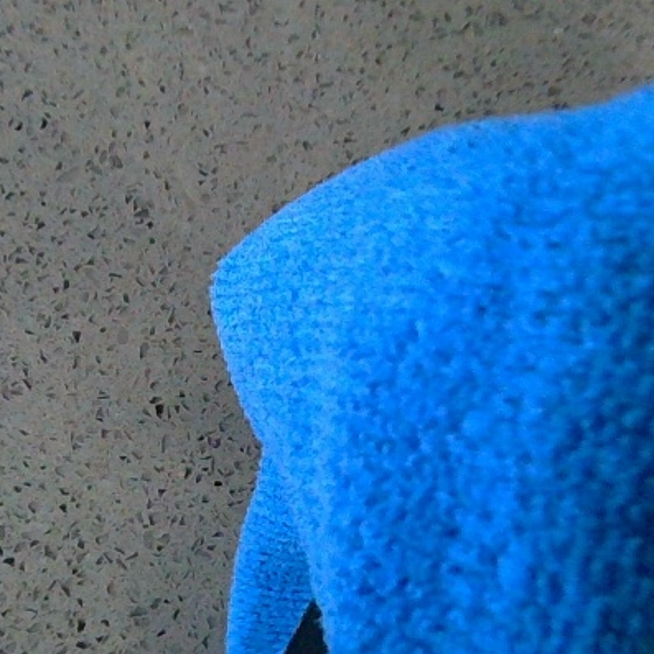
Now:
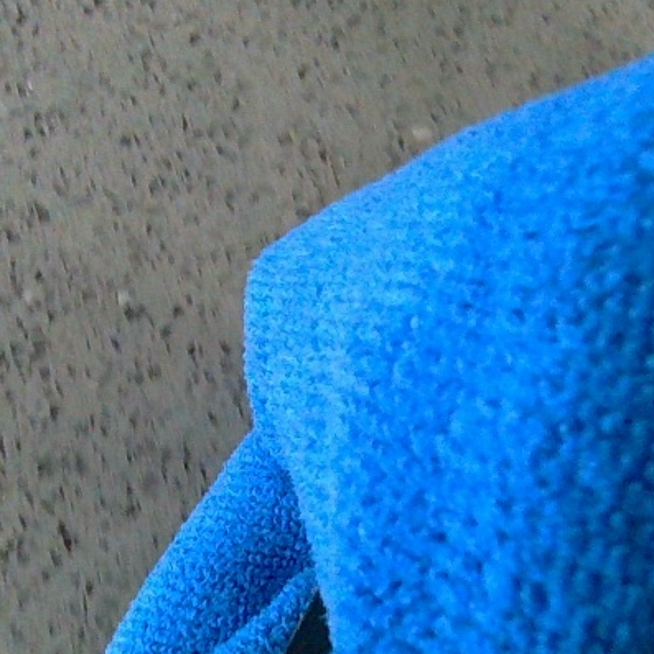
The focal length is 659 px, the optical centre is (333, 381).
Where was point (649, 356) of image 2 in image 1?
moved
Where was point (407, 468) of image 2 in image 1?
moved
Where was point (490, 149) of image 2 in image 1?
moved
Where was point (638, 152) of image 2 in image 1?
moved
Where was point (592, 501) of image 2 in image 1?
moved
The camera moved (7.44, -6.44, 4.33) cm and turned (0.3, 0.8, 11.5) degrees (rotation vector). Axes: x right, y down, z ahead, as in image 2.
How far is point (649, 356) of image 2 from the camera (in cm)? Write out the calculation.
Match in image 1: it moved, so can't triangulate
Estimated depth ≈ 5.0 cm
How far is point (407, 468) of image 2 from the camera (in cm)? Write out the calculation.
Match in image 1: it moved, so can't triangulate
Estimated depth ≈ 5.5 cm
